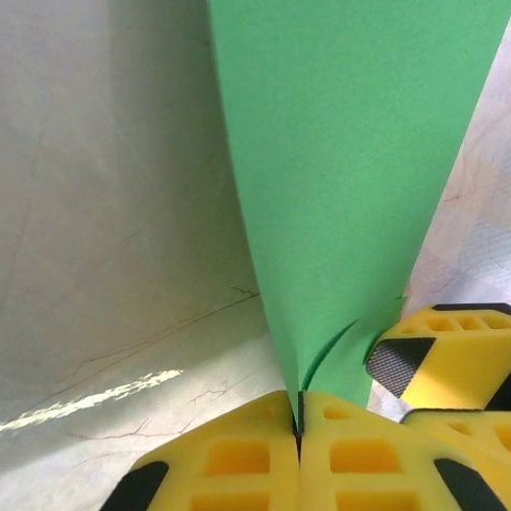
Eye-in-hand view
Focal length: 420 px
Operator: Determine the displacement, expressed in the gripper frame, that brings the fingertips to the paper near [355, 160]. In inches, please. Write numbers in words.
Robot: one inch right, two inches up, one inch forward
